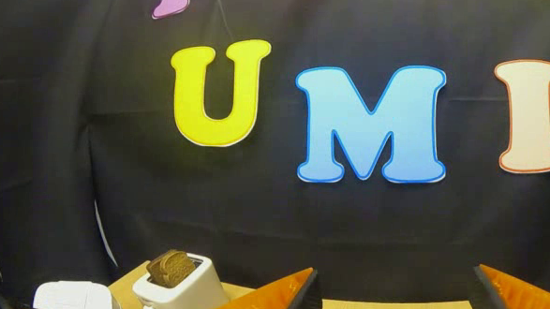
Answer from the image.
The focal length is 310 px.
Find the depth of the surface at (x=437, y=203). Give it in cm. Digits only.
55.7
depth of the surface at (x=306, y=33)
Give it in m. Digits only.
0.663
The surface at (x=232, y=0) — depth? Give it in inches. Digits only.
29.5
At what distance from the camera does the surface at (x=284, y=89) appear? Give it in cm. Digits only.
68.6
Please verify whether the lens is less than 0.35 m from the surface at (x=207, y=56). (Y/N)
N.
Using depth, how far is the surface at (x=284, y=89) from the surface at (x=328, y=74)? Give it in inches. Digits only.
4.3
